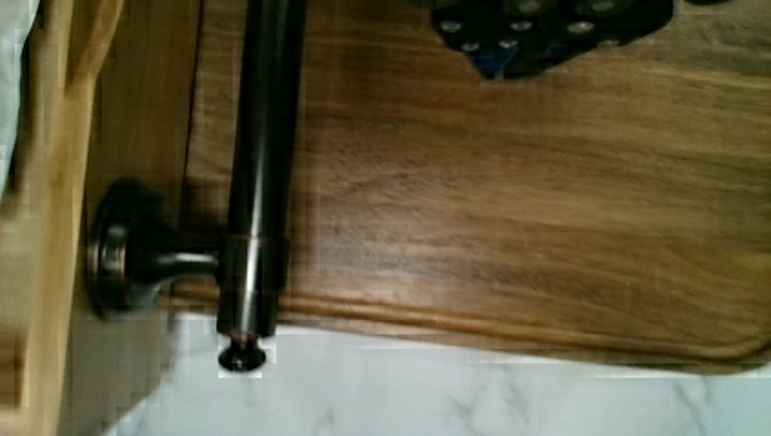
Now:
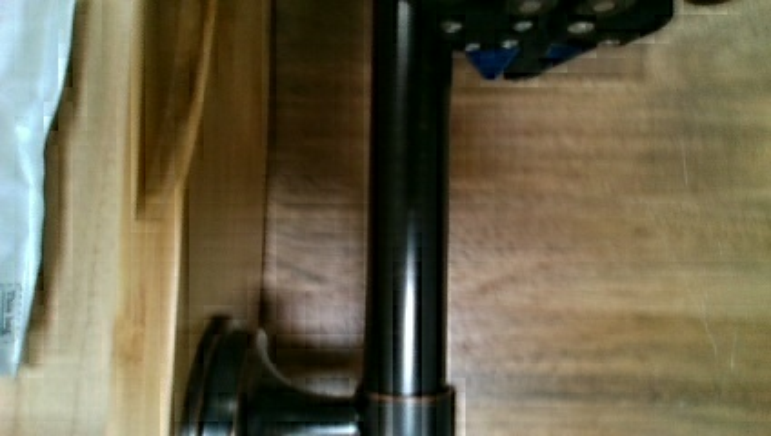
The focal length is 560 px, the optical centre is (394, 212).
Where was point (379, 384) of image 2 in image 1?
[235, 229]
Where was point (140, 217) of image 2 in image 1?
[67, 97]
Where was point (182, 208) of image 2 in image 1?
[92, 92]
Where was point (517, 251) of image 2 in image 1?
[381, 161]
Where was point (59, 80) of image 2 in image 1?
[30, 6]
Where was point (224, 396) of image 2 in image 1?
[123, 220]
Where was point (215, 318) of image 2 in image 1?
[126, 176]
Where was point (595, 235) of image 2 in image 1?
[442, 153]
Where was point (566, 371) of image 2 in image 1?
[410, 252]
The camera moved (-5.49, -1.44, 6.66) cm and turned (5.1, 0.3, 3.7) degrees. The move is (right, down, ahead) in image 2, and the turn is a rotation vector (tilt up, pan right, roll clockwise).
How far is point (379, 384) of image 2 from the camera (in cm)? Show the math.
In image 1: (235, 229)
Lens distortion: small
With the camera's turn undone = (235, 229) rotated by (-5.1, -0.3, -3.7) degrees = (234, 290)
Parallax in x = 234 - 379 = -145 px
Pixels from centre = 234 - 394 = -160 px
Depth = (focal length * move right - pixels from centre * move ahead) / parallax = (560 * (-5.49) - (-160) * 6.66) / (-145) = (-3074.4 - (-1065.6)) / (-145) = -2008.8 / (-145) = 13.9 cm
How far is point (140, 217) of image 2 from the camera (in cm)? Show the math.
In image 1: (67, 97)
Lens distortion: small
With the camera's turn undone = (67, 97) rotated by (-5.1, -0.3, -3.7) degrees = (62, 169)
Parallax in x = 62 - 140 = -78 px
Pixels from centre = 62 - 394 = -332 px
Depth = (focal length * move right - pixels from centre * move ahead) / parallax = (560 * (-5.49) - (-332) * 6.66) / (-78) = (-3074.4 - (-2211.12)) / (-78) = -863.28 / (-78) = 11.1 cm
